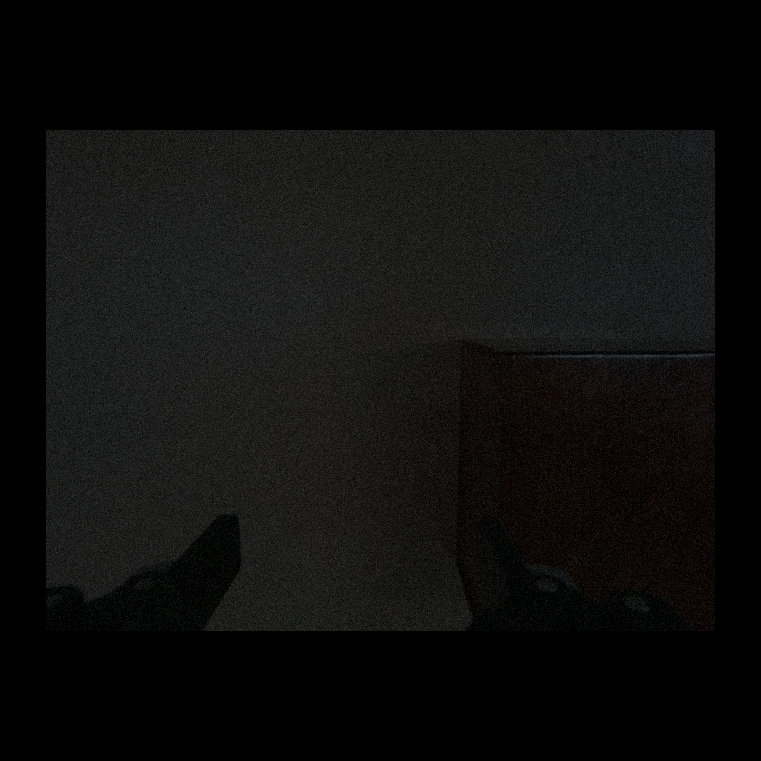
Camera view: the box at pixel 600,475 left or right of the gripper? Right.
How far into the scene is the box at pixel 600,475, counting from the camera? 38.1 cm.
